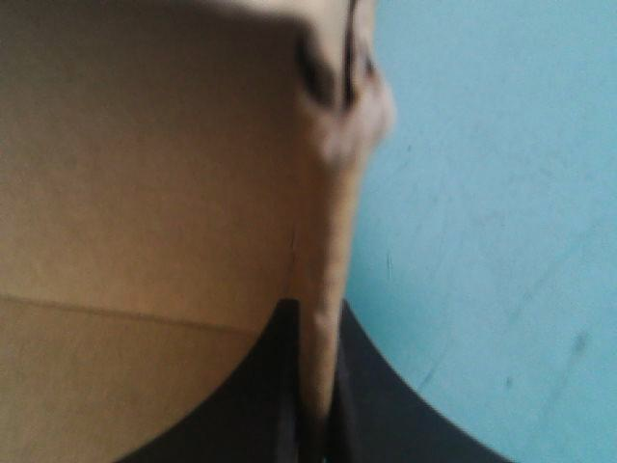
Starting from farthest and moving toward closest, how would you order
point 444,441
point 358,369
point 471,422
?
1. point 471,422
2. point 358,369
3. point 444,441

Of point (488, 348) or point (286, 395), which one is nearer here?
point (286, 395)

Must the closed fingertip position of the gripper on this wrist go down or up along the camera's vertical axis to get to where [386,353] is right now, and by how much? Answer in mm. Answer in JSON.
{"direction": "down", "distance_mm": 35}

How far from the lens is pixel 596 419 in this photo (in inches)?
8.50

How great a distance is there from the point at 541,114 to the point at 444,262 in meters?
0.083

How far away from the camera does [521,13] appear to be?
22.9 centimetres

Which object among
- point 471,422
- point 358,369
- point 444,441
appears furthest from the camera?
point 471,422

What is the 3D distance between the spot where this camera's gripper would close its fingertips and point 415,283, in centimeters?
11.2

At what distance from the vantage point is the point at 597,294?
0.721 feet

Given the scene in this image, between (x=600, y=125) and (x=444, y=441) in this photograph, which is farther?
(x=600, y=125)

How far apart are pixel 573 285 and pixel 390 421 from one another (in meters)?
0.186

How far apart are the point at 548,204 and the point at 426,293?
0.229ft

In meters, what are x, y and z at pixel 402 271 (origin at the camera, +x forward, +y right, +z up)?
(0.224, 0.045, -0.029)

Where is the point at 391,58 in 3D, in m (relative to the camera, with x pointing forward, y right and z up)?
(0.230, 0.041, 0.072)

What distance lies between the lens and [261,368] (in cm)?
8.5

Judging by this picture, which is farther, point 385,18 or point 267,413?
point 385,18

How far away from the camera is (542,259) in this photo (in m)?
0.222

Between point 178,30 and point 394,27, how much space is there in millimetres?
101

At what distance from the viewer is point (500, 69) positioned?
227 mm

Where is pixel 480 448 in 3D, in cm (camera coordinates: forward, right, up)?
(6.3, 2.3, -3.2)

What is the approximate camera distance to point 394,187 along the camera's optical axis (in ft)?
0.742

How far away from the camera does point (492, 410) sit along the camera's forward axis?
218 mm

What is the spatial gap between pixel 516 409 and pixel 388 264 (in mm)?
86

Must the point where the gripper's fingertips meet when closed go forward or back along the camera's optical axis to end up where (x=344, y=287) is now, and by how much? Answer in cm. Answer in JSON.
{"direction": "forward", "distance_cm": 10.1}

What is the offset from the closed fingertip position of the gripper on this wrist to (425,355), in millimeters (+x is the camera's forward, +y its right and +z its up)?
(98, 53, -35)

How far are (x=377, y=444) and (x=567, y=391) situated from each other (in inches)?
7.68

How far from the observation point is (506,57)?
0.228 metres
